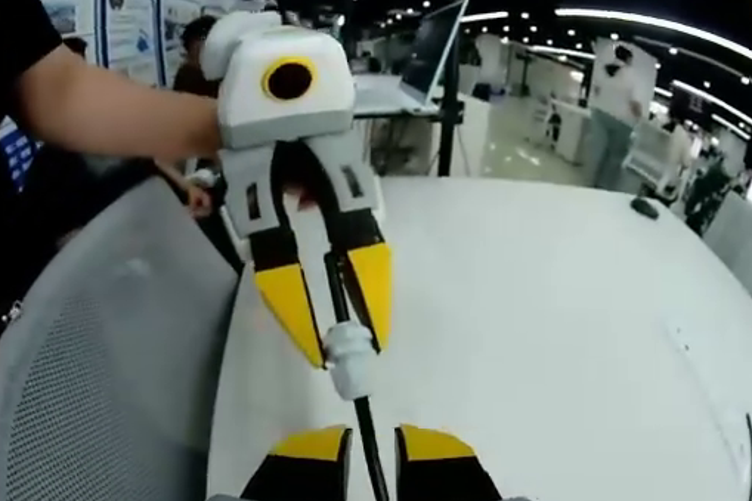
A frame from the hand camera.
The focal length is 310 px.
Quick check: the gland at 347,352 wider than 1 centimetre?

Yes.

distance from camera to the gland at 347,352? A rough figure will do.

Roughly 12 centimetres.

